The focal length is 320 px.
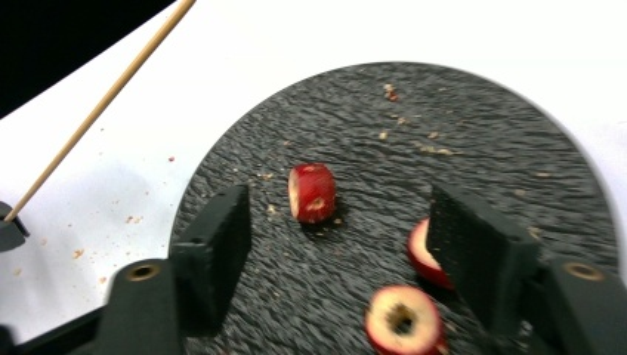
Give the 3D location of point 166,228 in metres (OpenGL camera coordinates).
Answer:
(-0.098, -0.035, -0.215)

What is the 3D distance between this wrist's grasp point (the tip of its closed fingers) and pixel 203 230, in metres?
0.052

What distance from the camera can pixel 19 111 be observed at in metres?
0.380

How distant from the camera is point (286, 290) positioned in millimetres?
158

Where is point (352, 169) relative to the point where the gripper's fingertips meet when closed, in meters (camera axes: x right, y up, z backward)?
(0.014, 0.011, -0.076)

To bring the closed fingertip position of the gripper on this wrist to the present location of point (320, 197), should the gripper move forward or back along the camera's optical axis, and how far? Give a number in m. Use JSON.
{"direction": "forward", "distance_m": 0.052}

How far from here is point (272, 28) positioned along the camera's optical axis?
0.319 m

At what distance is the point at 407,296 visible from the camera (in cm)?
12.6

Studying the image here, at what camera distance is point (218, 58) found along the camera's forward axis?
31.7cm

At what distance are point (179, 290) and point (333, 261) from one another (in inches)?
4.09

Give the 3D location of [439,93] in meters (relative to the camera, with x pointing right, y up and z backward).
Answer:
(0.076, 0.050, -0.191)

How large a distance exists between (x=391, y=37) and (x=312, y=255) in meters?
0.191

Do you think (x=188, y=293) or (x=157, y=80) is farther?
(x=157, y=80)

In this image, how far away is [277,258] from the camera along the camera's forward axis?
0.170 metres

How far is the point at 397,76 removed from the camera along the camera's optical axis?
0.675 ft

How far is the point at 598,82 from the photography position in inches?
7.34

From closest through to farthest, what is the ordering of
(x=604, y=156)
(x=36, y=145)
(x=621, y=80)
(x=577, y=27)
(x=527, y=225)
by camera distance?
(x=527, y=225)
(x=604, y=156)
(x=621, y=80)
(x=577, y=27)
(x=36, y=145)

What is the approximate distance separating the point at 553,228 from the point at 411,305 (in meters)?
0.070

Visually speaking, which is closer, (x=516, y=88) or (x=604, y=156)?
(x=604, y=156)

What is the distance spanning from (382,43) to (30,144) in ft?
1.191

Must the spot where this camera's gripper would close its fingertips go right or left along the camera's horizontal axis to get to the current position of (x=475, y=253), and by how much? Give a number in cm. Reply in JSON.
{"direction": "right", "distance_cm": 3.0}

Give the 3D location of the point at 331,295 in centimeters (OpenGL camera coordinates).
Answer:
(0.9, -5.6, -15.2)

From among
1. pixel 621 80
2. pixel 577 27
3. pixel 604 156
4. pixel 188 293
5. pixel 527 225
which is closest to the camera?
pixel 188 293

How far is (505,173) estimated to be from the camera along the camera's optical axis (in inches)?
6.16

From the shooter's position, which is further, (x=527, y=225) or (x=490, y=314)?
(x=527, y=225)

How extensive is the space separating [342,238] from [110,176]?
0.208 meters

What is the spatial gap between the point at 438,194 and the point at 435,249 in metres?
0.016
